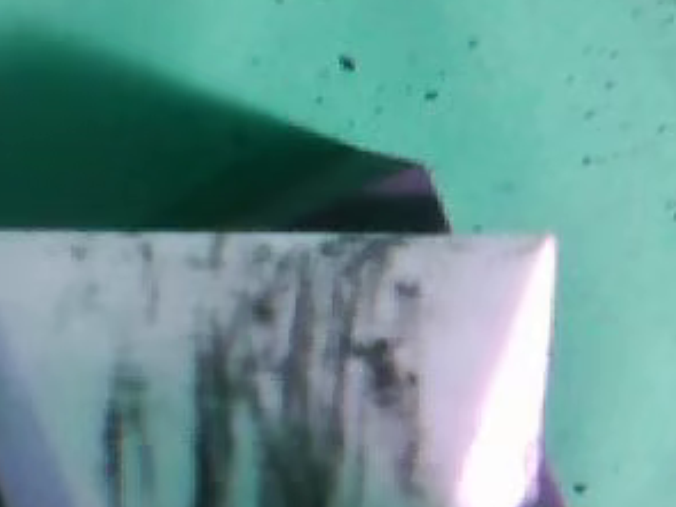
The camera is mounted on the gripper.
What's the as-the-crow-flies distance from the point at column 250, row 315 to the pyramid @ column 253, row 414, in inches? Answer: ~0.3 inches
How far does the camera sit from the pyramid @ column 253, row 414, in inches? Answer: ~3.8 inches
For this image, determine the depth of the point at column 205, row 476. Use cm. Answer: ~9.6 centimetres
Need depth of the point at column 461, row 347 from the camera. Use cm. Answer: ~10.3 centimetres
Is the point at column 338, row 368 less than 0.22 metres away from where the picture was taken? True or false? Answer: True
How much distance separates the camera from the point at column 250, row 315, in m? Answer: ~0.099 metres
